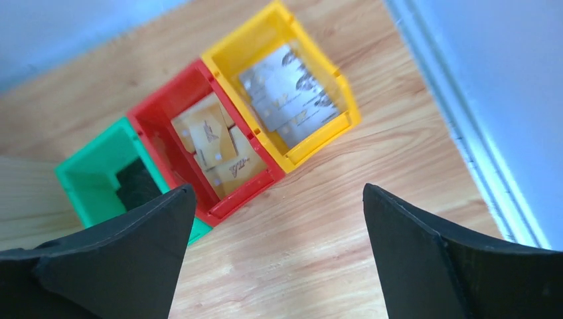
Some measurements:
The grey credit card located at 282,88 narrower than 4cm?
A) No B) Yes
A) No
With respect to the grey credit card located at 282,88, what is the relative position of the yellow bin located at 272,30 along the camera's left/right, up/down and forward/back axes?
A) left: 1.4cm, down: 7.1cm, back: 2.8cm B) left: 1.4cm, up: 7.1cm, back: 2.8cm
B) left: 1.4cm, up: 7.1cm, back: 2.8cm
